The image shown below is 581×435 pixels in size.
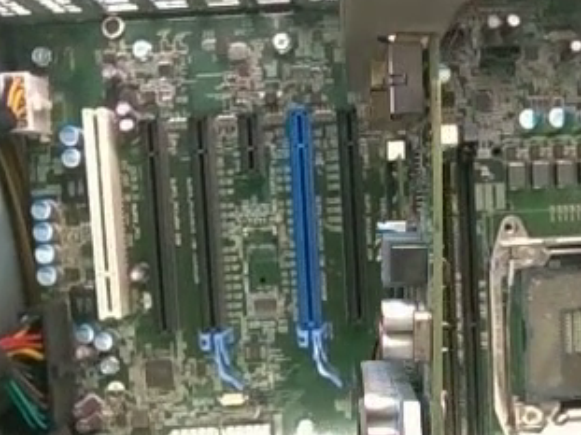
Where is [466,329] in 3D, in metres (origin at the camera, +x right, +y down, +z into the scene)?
(0.075, 0.048, 0.308)

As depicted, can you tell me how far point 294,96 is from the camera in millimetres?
315

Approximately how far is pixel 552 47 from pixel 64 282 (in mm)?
229

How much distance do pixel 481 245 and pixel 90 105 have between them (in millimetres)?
175

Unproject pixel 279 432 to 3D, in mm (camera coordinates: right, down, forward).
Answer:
(-5, 93, 316)

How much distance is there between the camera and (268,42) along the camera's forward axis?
12.44 inches

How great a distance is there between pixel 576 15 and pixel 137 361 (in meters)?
0.238

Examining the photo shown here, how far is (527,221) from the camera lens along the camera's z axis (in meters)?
0.308

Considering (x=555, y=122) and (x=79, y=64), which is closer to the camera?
(x=555, y=122)

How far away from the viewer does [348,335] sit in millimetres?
313

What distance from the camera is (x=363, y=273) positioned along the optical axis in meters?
0.312

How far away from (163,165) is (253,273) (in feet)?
0.192

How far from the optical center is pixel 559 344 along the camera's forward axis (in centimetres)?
30.7

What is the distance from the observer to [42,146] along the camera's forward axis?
0.321m

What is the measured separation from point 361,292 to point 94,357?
0.382 feet

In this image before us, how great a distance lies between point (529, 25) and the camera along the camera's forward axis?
0.307 meters

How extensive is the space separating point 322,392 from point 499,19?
0.173m

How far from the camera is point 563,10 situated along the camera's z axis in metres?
0.306

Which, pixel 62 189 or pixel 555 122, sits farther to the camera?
pixel 62 189

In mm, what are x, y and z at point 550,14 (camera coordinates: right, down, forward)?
(110, -86, 307)

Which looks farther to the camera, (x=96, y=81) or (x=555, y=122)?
(x=96, y=81)
